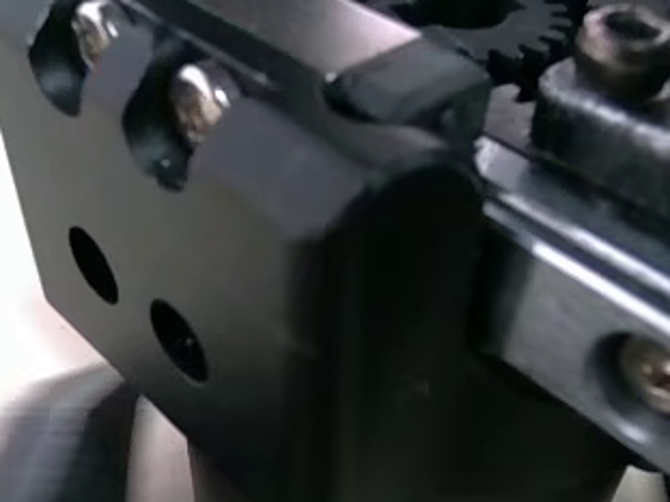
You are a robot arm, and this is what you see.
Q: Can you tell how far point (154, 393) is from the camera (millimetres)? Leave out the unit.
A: 65
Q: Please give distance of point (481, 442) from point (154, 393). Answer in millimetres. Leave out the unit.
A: 25
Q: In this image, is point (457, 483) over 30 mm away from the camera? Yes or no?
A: Yes.
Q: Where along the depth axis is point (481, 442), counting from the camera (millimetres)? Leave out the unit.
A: 60
